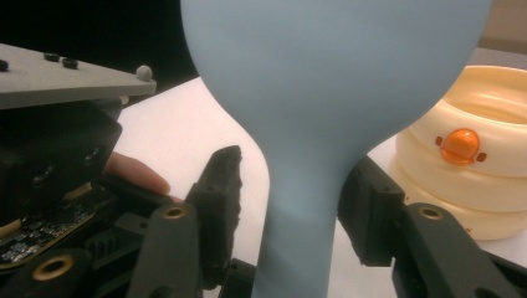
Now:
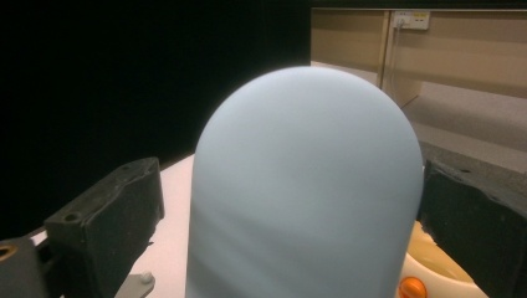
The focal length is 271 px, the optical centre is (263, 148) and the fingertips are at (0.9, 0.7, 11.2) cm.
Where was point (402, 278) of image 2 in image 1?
[450, 131]
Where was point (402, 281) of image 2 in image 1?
[450, 134]
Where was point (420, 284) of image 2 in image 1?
[472, 135]
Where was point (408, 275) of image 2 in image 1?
[457, 127]
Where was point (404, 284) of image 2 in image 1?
[451, 138]
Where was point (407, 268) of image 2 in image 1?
[455, 121]
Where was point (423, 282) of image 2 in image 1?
[475, 132]
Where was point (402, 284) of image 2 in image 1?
[448, 137]
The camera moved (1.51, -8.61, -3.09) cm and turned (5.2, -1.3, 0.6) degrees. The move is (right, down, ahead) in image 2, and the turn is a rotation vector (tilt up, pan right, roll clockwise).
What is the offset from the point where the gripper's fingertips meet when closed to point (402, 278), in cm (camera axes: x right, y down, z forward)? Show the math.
Same point in image 1: (450, 131)
Lens distortion: small
Without the rotation = (450, 131) rotated by (-5.2, 1.3, -0.6) degrees = (459, 154)
Shift in y = 154 - 278 = -124 px
Pixels from centre = 154 - 148 = 6 px
Depth = (focal length × move down - pixels from centre × move ahead) / shift = (271 × (-8.61) - 6 × (-3.09)) / (-124) = (-2333.31 - (-18.54)) / (-124) = -2314.77 / (-124) = 18.7 cm
Right of the camera = (x - centre x) × depth / focal length = (402 - 263) × 18.7 / 271 = 9.6 cm
Down from the camera = (y - centre y) × depth / focal length = (278 - 148) × 18.7 / 271 = 9.0 cm
Offset = (right, down, depth) - fingertips = (9.6, 9.0, 18.7) - (0.9, 0.7, 11.2) = (8.7, 8.3, 7.5) cm
Would closing now pinch that exact spot? no
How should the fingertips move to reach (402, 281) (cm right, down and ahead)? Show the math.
Same point in image 1: (450, 134)
Lens distortion: small
Without the rotation = (450, 134) rotated by (-5.2, 1.3, -0.6) degrees = (459, 157)
Shift in y = 157 - 281 = -124 px
Pixels from centre = 157 - 148 = 9 px
Depth = (focal length × move down - pixels from centre × move ahead) / shift = (271 × (-8.61) - 9 × (-3.09)) / (-124) = (-2333.31 - (-27.81)) / (-124) = -2305.5 / (-124) = 18.6 cm
Right of the camera = (x - centre x) × depth / focal length = (402 - 263) × 18.6 / 271 = 9.5 cm
Down from the camera = (y - centre y) × depth / focal length = (281 - 148) × 18.6 / 271 = 9.1 cm
Offset = (right, down, depth) - fingertips = (9.5, 9.1, 18.6) - (0.9, 0.7, 11.2) = (8.6, 8.4, 7.4) cm
Would closing now pinch that exact spot? no
